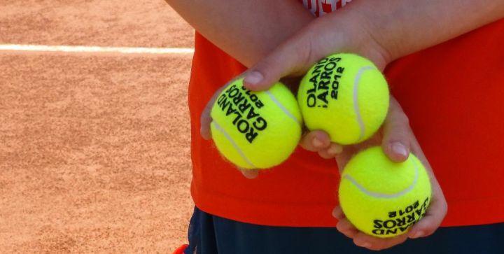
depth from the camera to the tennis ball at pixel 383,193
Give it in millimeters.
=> approx. 870 mm
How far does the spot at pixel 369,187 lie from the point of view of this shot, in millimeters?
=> approx. 872 mm
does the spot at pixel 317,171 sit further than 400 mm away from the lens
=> yes
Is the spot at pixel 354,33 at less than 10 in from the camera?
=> no
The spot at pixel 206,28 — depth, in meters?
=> approx. 0.911 m
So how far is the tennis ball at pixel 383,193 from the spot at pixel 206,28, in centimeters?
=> approx. 18.6 cm
